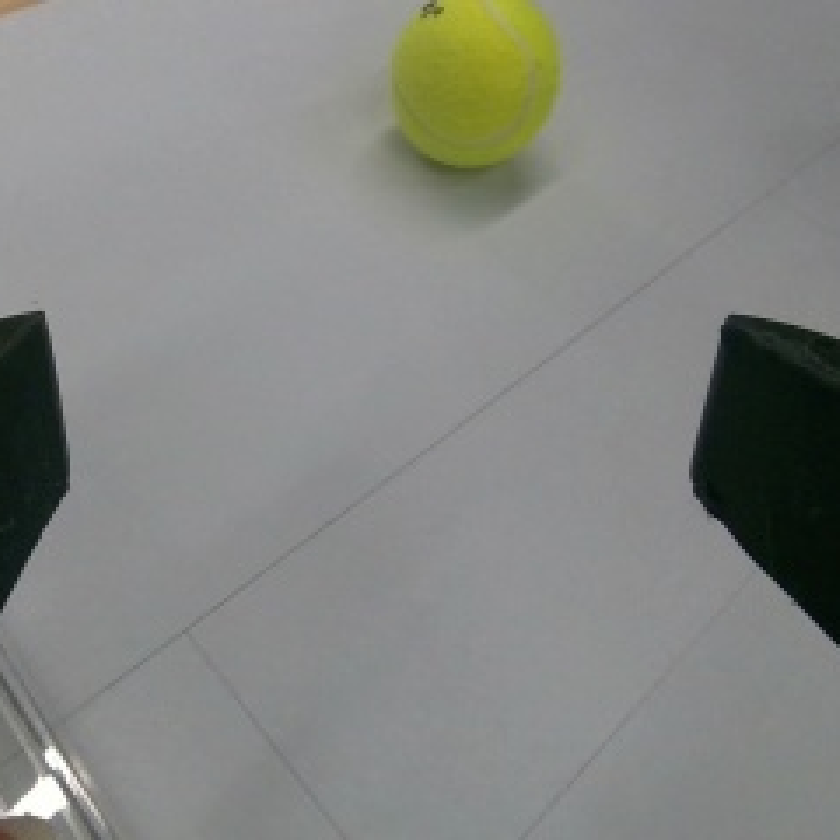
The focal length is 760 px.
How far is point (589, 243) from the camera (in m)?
0.302
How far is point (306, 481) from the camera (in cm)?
23.0
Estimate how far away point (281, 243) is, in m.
0.286
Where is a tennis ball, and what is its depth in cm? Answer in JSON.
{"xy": [477, 43], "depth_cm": 27.1}
